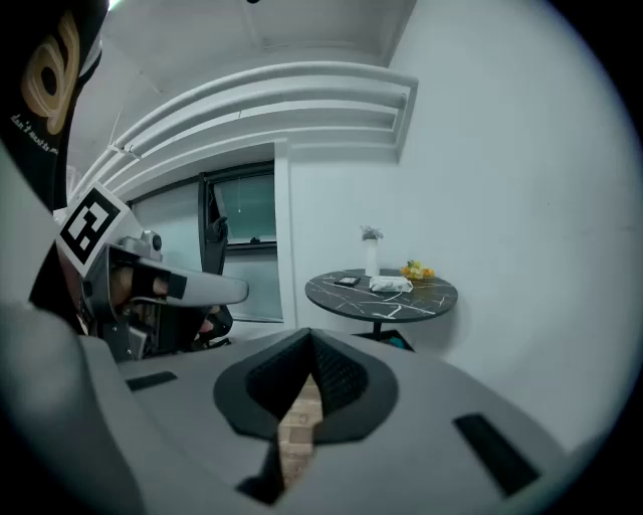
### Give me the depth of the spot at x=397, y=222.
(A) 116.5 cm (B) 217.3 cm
(A) 116.5 cm

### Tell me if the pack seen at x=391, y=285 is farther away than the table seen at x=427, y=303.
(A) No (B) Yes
(B) Yes

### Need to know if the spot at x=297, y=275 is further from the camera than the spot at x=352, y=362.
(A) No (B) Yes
(B) Yes

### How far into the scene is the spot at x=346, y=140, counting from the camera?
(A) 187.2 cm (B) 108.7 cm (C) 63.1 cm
(B) 108.7 cm

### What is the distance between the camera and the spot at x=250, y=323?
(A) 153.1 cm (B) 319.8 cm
(A) 153.1 cm

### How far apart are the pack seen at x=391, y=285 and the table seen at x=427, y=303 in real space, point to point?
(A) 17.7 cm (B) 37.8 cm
(A) 17.7 cm

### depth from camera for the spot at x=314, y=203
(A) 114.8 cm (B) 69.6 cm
(A) 114.8 cm

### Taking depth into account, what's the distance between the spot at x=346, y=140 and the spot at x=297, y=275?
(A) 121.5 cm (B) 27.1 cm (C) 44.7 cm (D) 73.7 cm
(A) 121.5 cm

